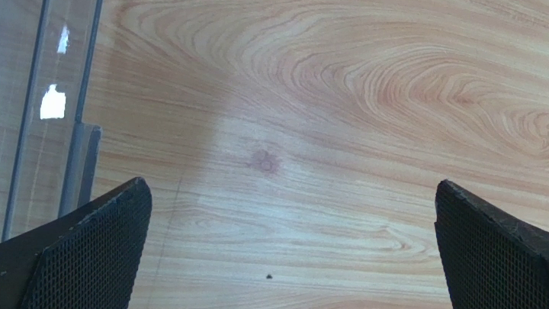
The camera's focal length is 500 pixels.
**How far away from the viewer does the spot at [235, 133] sit? (Unit: cm)**
24.7 cm.

**Measure how much further back the spot at [309, 162] is relative to the spot at [11, 221]. (Unit: cm)**
4.3 cm.

**What's the range from the camera to the spot at [332, 10]? (Unit: cm)**
25.4 cm.

**How much distance separates the camera from the spot at [319, 76]? (Unit: cm)**
25.7 cm.

**The spot at [316, 233] vs the spot at [70, 181], which is nearer the lens?**
The spot at [70, 181].

**how far the spot at [332, 10] from the spot at [319, 76]
(Unit: cm)**
3.5 cm.

